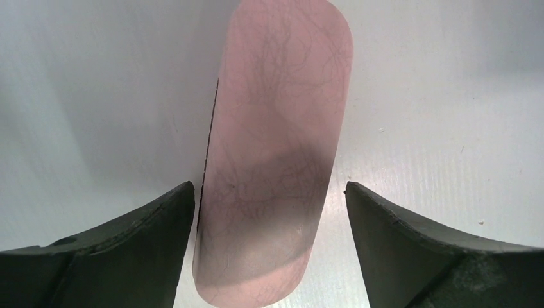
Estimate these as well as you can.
What is the depth value of the spot at pixel (x=136, y=226)? [inches]
Answer: 3.4 in
Could you tell me how far apart the spot at pixel (x=434, y=215) and the spot at pixel (x=136, y=226) really are? [inches]
Answer: 7.5 in
What's the distance to the spot at pixel (x=469, y=57) from the camera position? [inches]
Answer: 6.8 in
At what distance from the camera does the spot at pixel (x=205, y=126) appear? [inches]
Answer: 5.9 in
Any idea how far the spot at pixel (x=355, y=73) is from the spot at pixel (x=205, y=126)? [inches]
Answer: 3.5 in
How far back from the lens is the spot at pixel (x=434, y=215)? [inches]
Answer: 7.7 in
If you measured from the camera, would the spot at pixel (x=94, y=101) or the spot at pixel (x=355, y=73) be closer?
Answer: The spot at pixel (x=94, y=101)
I'd like the distance from the camera to the spot at pixel (x=423, y=226). [inches]
Answer: 3.4 in
